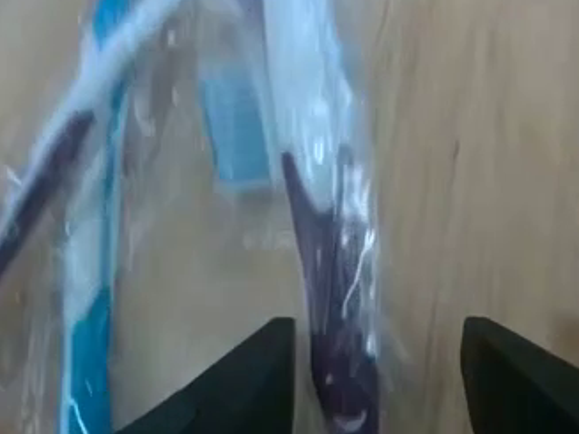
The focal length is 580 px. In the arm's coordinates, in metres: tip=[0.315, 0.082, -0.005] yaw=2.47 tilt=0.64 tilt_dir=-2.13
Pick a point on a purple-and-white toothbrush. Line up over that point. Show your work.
Purple-and-white toothbrush: pixel (324, 264)
Spot straight below the gripper: (390, 337)
Offset right in the image ≈ -0.013 m
Offset up in the image ≈ 0.014 m
Image right, in the arm's axes = (cos(yaw), sin(yaw)) = (cos(2.47), sin(2.47)) = (-0.783, 0.622)
Image up, in the arm's axes = (-sin(yaw), cos(yaw)) = (-0.622, -0.783)
Move = offset right × image right + offset up × image up = -0.013 × (-0.783, 0.622) + 0.014 × (-0.622, -0.783) = (0.001, -0.019) m
Goal = tip + move = (0.315, 0.082) + (0.001, -0.019) = (0.316, 0.063) m
Length of the move = √(0.001² + (-0.019)²) = 0.019 m
Lined up before the move (within 0.02 m)? 0.019 < 0.02, so yes
